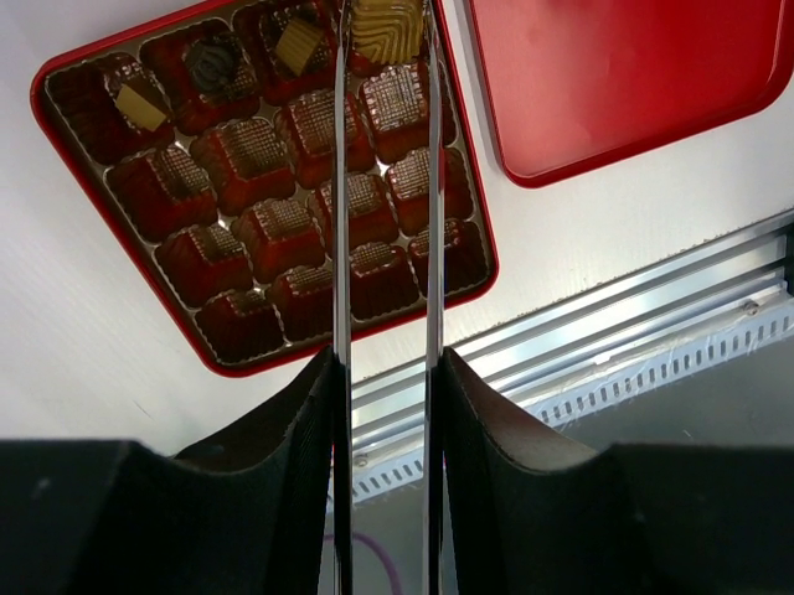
Sideways adjustment for the red lid in centimeters? Digits only. Count right as positive.
12.4
How far is the red lid beyond where the jaws currently end, along the gripper axis in centimeters? Digits only.
20.3
